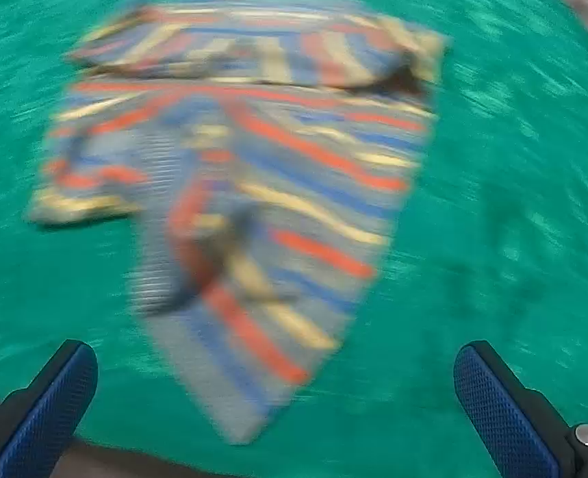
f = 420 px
Input: Tell me if the spot at (x=122, y=38) is beyond 900 mm from the camera.
Output: No
Input: How far off is the spot at (x=110, y=154) from whoever took this picture in millimeters? A rough figure will do. Number only.
Output: 336
Input: Is the spot at (x=9, y=374) nearer the camera than the spot at (x=220, y=72) is?
Output: Yes
Input: The spot at (x=133, y=254) — depth in millimeters? A rough figure will do. Number only.
Output: 297
Input: distance camera the spot at (x=510, y=455)
I need it in millimeters. A rough figure will do. Number only.
Output: 80
Input: Could you work out the distance between the spot at (x=9, y=374) and the spot at (x=110, y=154) in millimeters? A rough figure will do. Number only.
Output: 208
